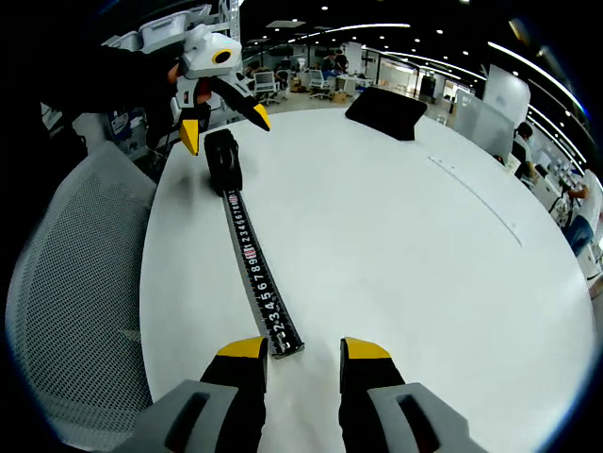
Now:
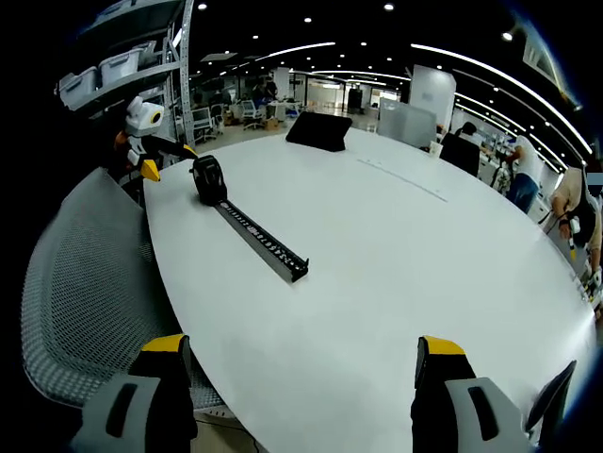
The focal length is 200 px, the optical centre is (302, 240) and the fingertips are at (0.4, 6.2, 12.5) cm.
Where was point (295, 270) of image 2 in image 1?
[284, 347]
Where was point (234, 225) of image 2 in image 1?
[233, 235]
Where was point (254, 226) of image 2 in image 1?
[255, 246]
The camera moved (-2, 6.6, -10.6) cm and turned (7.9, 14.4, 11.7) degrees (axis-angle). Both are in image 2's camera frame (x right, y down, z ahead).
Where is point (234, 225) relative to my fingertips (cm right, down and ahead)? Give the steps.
Same point in image 1: (233, 235)
Lens distortion: small
Corrected for the turn = (233, 235) rotated by (-7.9, -14.4, -11.7) degrees = (173, 286)
Shift in x = 173 - 234 = -61 px
Pixels from centre = 173 - 302 = -129 px
Depth = (focal length × move right - pixels from centre × move ahead) / shift = (200 × (-2) - (-129) × (-10.6)) / (-61) = (-400 - 1367.4) / (-61) = -1767.4 / (-61) = 29.0 cm
Right of the camera ≈ -10.3 cm
Down from the camera ≈ -2.3 cm
From the fingertips = (right, down, depth) - fingertips = (-10.3, -2.3, 29.0) - (0.4, 6.2, 12.5) = (-10.7, -8.5, 16.5) cm
Between the fingers? no
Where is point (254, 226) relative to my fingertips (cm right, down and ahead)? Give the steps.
Same point in image 1: (255, 246)
Lens distortion: small
Corrected for the turn = (255, 246) rotated by (-7.9, -14.4, -11.7) degrees = (202, 292)
Shift in y = 292 - 226 = 66 px
Pixels from centre = 292 - 240 = 52 px
Depth = (focal length × move down - pixels from centre × move ahead) / shift = (200 × 6.6 - 52 × (-10.6)) / 66 = (1320 - (-551.2)) / 66 = 1871.2 / 66 = 28.4 cm
Right of the camera ≈ -6.9 cm
Down from the camera ≈ -2.1 cm
From the fingertips = (right, down, depth) - fingertips = (-6.9, -2.1, 28.4) - (0.4, 6.2, 12.5) = (-7.3, -8.3, 15.9) cm
Between the fingers? no
